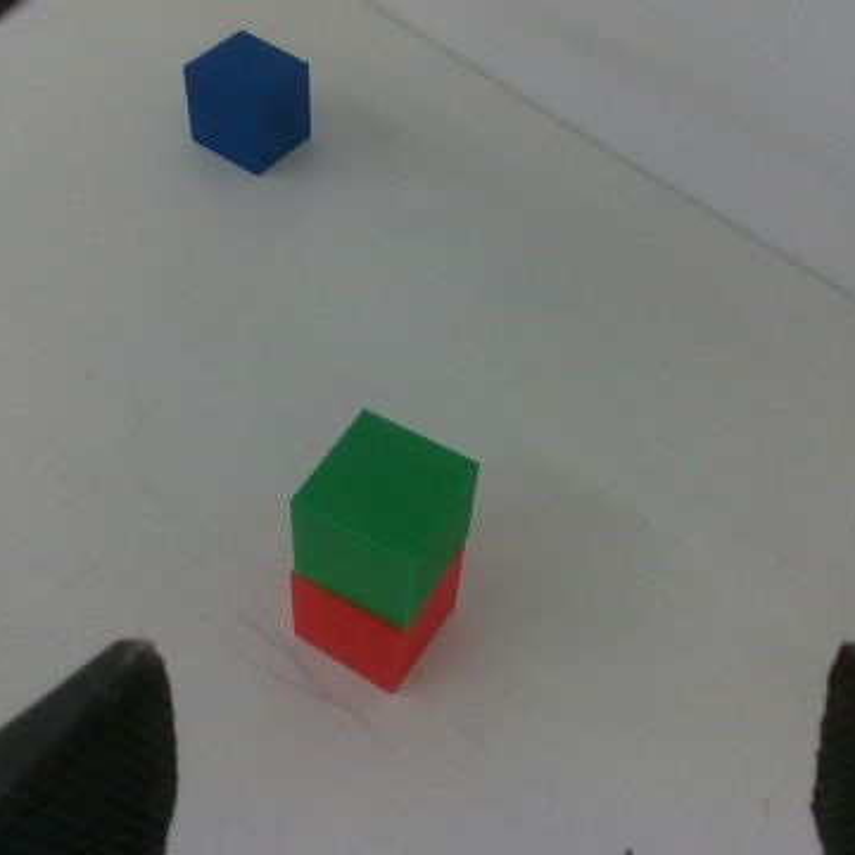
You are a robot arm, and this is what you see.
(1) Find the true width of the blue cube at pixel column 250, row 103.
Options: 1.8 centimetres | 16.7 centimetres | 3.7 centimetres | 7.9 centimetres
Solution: 7.9 centimetres
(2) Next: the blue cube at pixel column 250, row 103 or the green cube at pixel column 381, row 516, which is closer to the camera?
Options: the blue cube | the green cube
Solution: the green cube
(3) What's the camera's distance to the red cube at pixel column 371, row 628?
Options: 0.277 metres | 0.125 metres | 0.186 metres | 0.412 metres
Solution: 0.412 metres
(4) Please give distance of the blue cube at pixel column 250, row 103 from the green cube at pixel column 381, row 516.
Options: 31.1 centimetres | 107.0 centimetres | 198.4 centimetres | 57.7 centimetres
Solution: 31.1 centimetres
